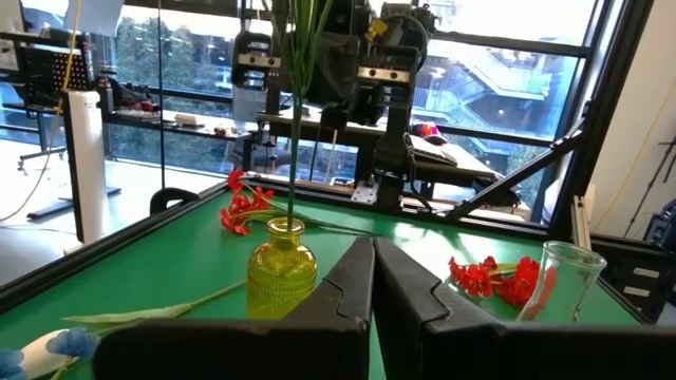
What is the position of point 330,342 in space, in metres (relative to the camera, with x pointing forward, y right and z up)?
(0.037, -0.001, -0.016)

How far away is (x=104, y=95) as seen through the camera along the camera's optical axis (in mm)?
2111

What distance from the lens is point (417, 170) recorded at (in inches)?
43.94

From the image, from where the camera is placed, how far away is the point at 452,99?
3.486m

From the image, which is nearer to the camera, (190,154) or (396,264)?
(396,264)

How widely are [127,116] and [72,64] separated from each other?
38.9 cm

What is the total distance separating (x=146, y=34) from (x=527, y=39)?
12.352ft

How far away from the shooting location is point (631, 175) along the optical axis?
2668mm

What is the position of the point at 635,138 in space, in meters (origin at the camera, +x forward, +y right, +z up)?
(2.604, 2.266, 0.422)

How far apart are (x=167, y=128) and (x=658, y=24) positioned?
3.446 m

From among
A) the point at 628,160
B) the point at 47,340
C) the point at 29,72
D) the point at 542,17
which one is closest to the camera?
the point at 47,340

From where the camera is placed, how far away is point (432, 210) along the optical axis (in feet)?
2.621

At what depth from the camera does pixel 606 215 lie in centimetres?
276.9

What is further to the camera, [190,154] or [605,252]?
[190,154]

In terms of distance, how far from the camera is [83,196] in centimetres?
211.9

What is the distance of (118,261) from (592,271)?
54.8cm

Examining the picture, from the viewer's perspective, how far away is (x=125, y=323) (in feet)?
1.170

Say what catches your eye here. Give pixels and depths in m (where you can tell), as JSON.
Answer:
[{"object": "clear vase", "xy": [558, 287]}, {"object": "yellow vase", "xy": [281, 277], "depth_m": 0.309}]
